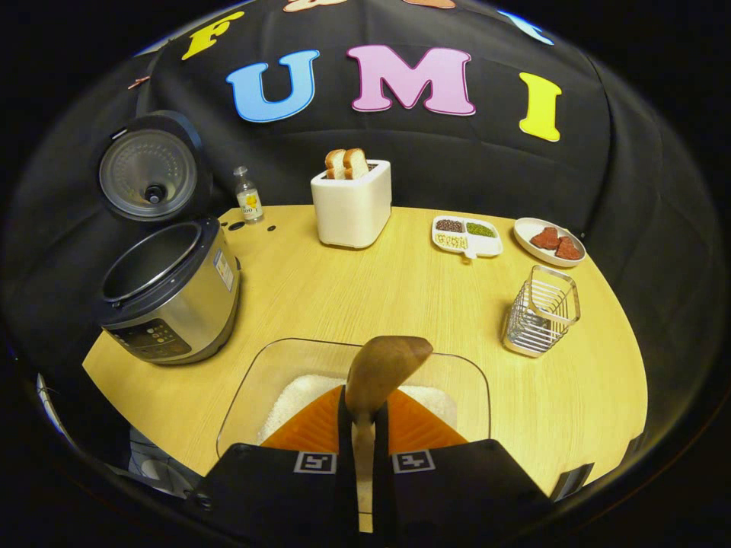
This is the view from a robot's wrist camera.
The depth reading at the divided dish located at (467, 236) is 20.1 in.
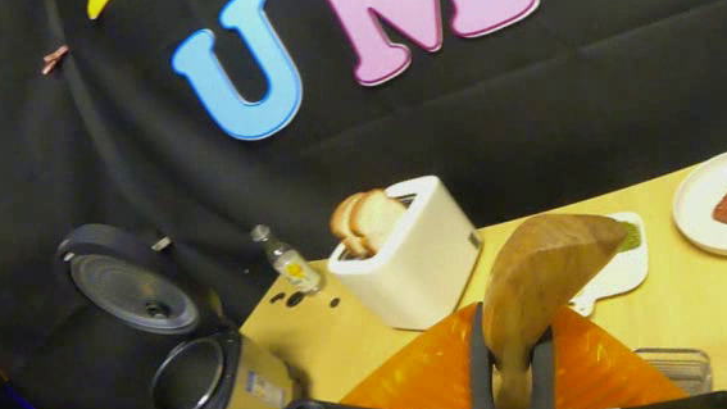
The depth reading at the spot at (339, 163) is 34.3 in.
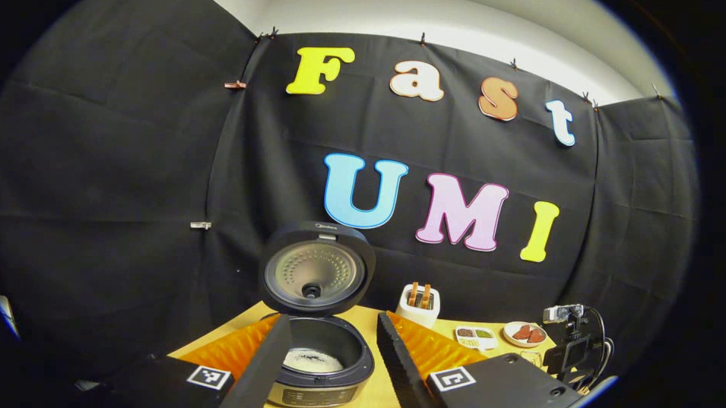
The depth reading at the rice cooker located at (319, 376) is 11.9 in.
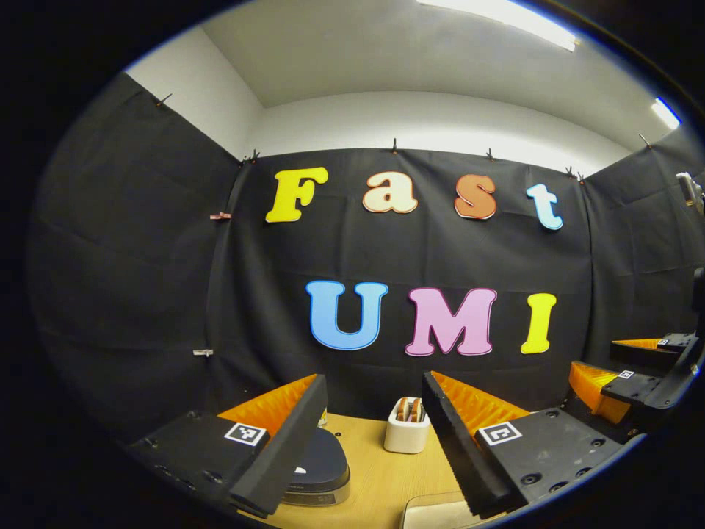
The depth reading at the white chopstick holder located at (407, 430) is 19.2 in.
